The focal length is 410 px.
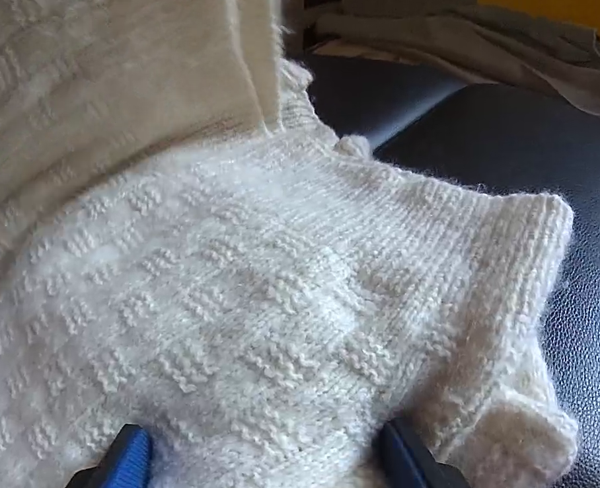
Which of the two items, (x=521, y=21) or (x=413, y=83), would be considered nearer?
(x=413, y=83)

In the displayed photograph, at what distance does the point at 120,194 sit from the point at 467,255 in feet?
0.477

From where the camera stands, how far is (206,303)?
5.30 inches

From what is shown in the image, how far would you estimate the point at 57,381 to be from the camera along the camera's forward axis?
121 mm

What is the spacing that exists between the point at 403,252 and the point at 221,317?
7.0 centimetres

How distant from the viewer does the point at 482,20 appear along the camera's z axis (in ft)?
2.208

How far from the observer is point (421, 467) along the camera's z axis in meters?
0.085

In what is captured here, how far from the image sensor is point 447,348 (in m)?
0.119

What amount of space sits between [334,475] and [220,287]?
2.91 inches

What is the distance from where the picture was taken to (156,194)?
6.76 inches

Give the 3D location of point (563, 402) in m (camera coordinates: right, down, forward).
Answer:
(0.101, 0.054, 0.121)

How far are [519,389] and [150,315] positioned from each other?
0.418ft

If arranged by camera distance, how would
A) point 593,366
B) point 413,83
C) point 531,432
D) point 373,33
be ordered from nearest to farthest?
1. point 531,432
2. point 593,366
3. point 413,83
4. point 373,33

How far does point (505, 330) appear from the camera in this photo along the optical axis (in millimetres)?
112

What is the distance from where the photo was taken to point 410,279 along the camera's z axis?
0.452ft

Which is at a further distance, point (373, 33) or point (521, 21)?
point (373, 33)

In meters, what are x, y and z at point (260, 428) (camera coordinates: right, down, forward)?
(-0.011, 0.051, 0.104)

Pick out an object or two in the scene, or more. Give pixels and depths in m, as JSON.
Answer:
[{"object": "sweater", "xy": [252, 332], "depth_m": 0.125}]
